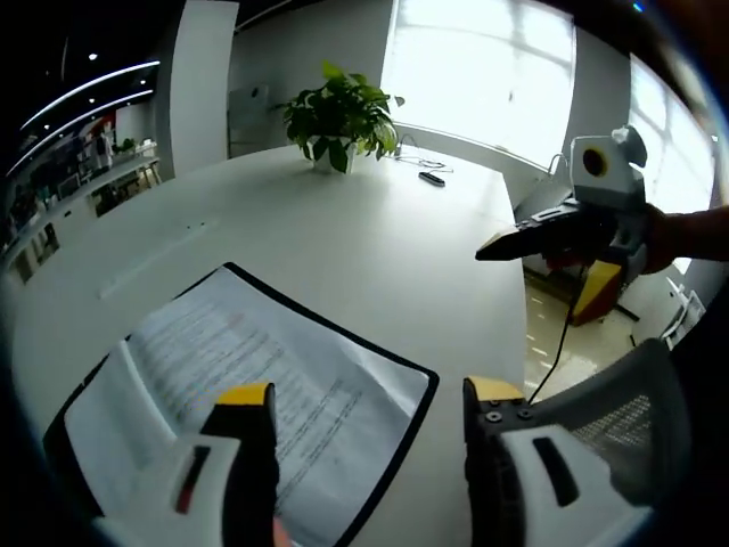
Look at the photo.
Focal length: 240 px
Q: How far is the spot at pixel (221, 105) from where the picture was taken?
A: 184.0 centimeters
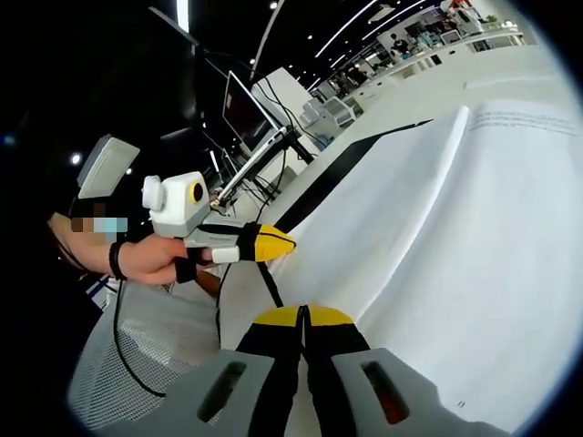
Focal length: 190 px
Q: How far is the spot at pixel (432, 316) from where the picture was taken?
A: 6.3 centimeters
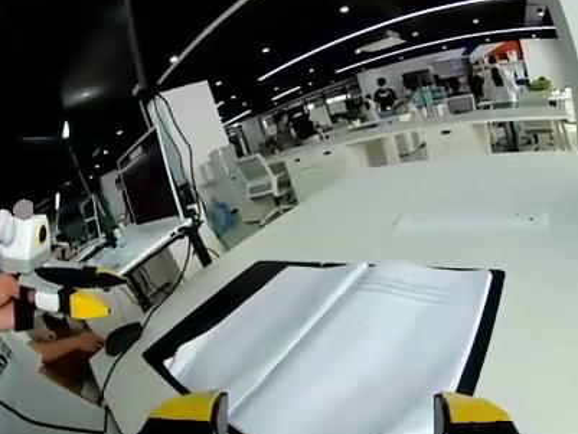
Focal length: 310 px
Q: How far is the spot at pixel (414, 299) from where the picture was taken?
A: 32.3 centimeters
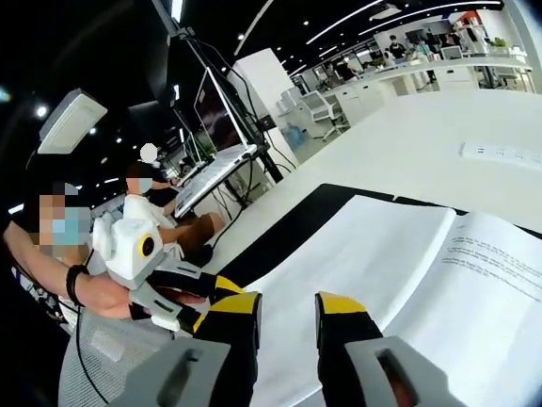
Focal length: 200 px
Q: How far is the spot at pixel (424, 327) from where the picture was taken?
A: 9.6 centimeters
